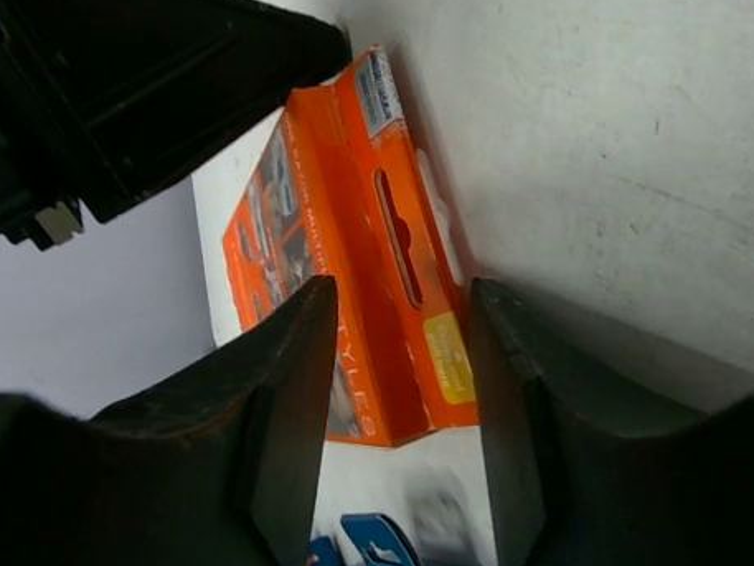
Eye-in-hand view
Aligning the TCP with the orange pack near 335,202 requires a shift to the left.
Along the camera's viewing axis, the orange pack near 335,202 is 16.4 cm out.
